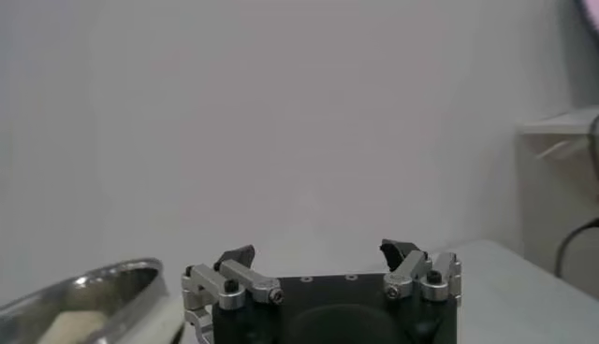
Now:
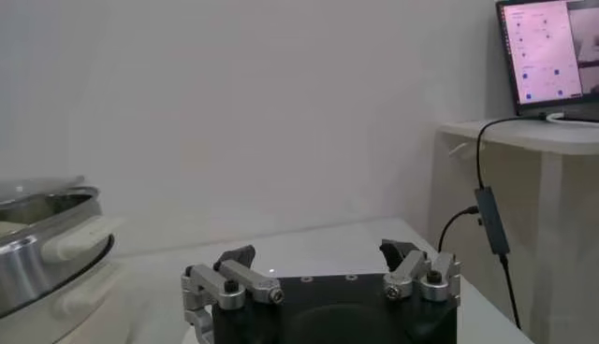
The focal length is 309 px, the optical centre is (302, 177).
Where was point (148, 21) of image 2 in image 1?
[189, 72]
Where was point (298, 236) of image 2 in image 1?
hidden
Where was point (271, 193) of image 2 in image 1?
[339, 231]
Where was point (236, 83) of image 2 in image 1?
[285, 119]
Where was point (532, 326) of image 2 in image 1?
out of view
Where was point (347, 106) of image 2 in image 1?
[410, 123]
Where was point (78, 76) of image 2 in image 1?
[127, 139]
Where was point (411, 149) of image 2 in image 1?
[490, 159]
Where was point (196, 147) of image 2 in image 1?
[251, 193]
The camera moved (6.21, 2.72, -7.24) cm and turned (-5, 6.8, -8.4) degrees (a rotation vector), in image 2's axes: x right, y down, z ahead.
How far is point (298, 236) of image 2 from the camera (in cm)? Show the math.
In image 1: hidden, so can't triangulate
Depth by eye ≈ 77.6 cm
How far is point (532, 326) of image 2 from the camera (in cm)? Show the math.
In image 1: out of view, so can't triangulate
Depth by eye ≈ 74.9 cm
